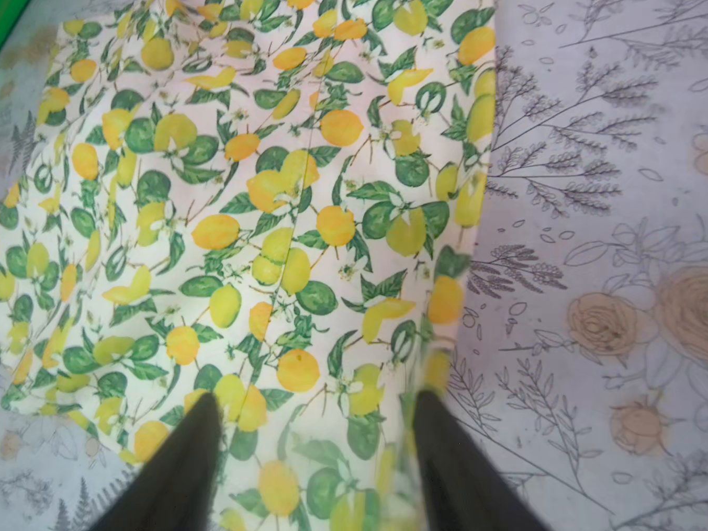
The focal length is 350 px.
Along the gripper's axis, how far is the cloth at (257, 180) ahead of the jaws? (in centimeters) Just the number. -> 12.8
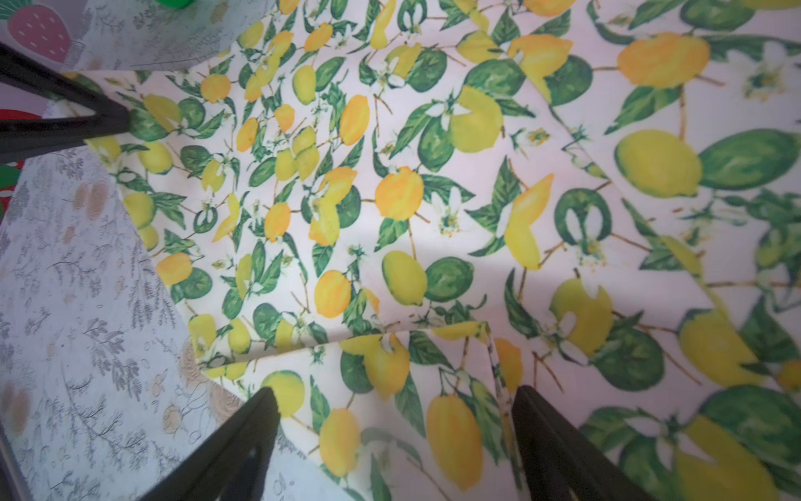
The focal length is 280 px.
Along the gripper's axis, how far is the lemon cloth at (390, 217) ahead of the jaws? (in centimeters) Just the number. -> 6.4
